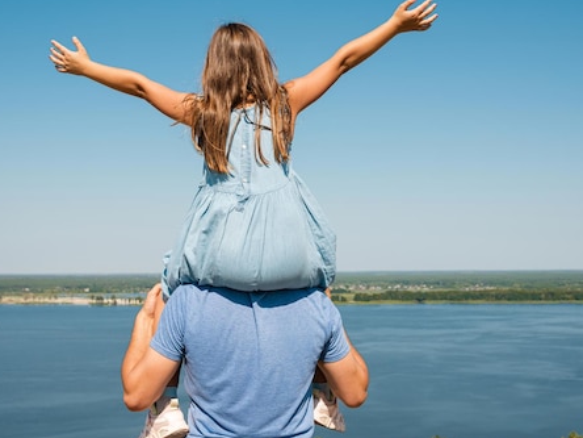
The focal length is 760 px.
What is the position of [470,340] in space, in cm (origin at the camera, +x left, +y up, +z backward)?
(-1444, -975, -6201)

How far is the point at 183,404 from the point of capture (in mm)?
32417

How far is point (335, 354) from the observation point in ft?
4.00

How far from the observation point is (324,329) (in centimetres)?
118

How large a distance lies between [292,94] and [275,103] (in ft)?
0.24

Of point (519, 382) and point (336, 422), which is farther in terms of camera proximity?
point (519, 382)

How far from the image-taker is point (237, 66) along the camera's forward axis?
1252 mm

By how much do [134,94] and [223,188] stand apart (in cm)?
32

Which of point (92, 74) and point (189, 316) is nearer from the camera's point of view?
point (189, 316)

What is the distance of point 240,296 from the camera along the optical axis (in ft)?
3.82

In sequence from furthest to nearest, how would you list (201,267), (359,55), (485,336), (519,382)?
1. (485,336)
2. (519,382)
3. (359,55)
4. (201,267)

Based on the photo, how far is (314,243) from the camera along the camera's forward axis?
1212 mm

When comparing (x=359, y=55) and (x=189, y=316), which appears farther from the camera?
(x=359, y=55)

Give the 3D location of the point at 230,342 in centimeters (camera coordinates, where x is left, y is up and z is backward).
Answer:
(9, -19, -115)

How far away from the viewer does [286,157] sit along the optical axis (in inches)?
48.5

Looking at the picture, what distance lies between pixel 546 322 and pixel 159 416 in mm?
79919

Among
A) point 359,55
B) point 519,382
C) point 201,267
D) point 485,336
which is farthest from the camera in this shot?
point 485,336

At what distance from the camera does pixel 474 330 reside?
69614 millimetres

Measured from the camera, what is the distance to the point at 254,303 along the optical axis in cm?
116

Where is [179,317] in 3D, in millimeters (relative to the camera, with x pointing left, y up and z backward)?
(171, -150, -1156)

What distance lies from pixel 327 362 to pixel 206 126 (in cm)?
42

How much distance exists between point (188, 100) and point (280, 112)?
17cm

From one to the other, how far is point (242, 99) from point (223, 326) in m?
0.38
